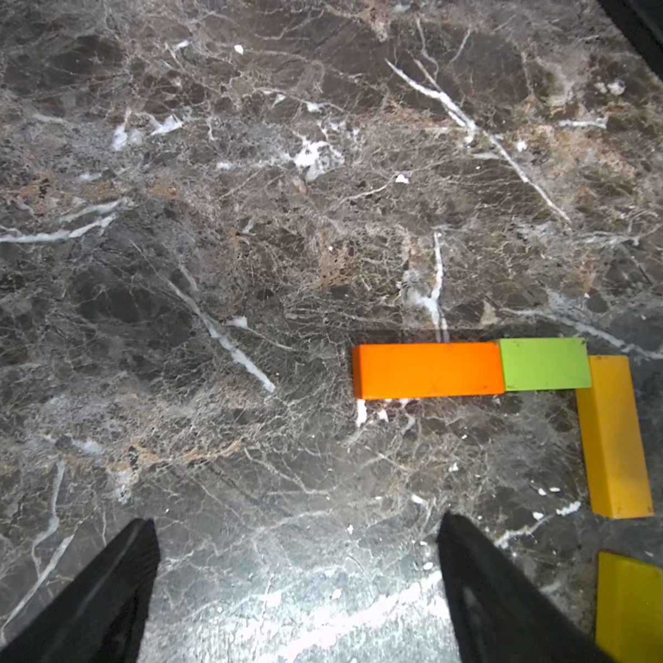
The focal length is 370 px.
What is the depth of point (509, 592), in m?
0.067
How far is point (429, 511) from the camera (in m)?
0.215
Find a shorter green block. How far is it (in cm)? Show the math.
Location: (542, 362)
Opposite edges: (543, 338), (545, 389)
Size in pixels = √((545 - 543)² + (389 - 338)²) = 51 px
Actual size ≈ 2.9 cm
Depth = focal length × actual size / size in pixels = 370 × 2.9 / 51 = 21.0 cm
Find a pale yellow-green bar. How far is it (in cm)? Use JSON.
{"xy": [631, 581], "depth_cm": 21.2}
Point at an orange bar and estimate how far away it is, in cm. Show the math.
Location: (410, 369)
Opposite edges: (353, 372), (501, 367)
Size in pixels = √((501 - 353)² + (372 - 367)²) = 148 px
Actual size ≈ 9.1 cm
Depth = focal length × actual size / size in pixels = 370 × 9.1 / 148 = 22.8 cm
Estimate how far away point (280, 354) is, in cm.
21.8
